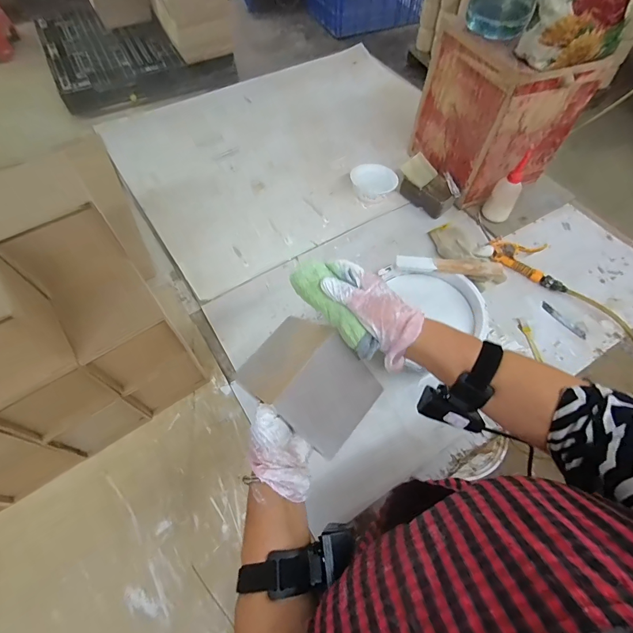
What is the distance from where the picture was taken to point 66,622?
48.6 cm

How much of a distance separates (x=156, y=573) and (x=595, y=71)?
1.162m

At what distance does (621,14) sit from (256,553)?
0.963m

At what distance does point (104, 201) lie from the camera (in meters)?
0.905

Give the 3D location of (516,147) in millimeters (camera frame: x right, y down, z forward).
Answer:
(445, -377, 798)

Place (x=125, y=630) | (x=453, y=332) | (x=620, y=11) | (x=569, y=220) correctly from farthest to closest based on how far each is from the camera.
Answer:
1. (x=569, y=220)
2. (x=620, y=11)
3. (x=125, y=630)
4. (x=453, y=332)

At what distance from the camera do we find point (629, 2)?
592 mm

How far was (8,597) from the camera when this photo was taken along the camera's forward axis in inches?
20.99

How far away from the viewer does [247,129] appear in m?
1.059

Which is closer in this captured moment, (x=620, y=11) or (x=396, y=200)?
(x=620, y=11)

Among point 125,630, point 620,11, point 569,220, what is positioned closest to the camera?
point 125,630

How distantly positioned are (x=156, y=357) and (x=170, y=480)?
0.642 feet

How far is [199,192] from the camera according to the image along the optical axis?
91.3 centimetres

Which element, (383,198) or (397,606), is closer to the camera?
(397,606)

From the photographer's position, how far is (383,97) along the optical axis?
1100 millimetres

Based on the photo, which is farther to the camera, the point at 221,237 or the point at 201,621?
the point at 221,237

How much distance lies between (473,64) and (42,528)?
1.098 metres

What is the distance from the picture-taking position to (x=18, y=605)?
51.6cm

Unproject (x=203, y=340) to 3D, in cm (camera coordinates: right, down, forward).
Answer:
(-22.0, 4.6, 71.9)

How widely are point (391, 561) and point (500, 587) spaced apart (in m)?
0.086

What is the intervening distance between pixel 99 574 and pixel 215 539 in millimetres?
157

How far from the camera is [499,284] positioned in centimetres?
76.2

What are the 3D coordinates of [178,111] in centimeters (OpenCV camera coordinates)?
(-39.6, -59.0, 107.0)
